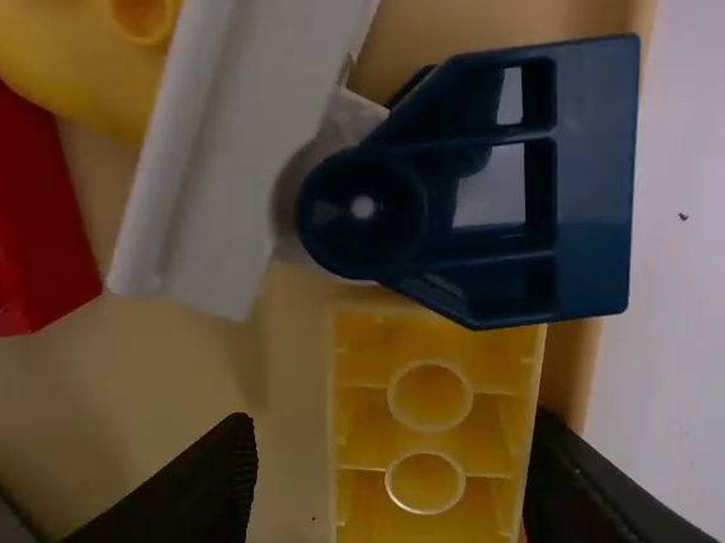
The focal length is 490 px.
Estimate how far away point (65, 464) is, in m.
0.118
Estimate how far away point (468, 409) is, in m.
0.076
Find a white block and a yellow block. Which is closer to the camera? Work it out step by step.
White block: pixel (243, 118), depth ≈ 5.0 cm
Yellow block: pixel (431, 436), depth ≈ 8.0 cm
Comparison: 5.0 < 8.0
Answer: white block
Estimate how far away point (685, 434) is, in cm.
10.4
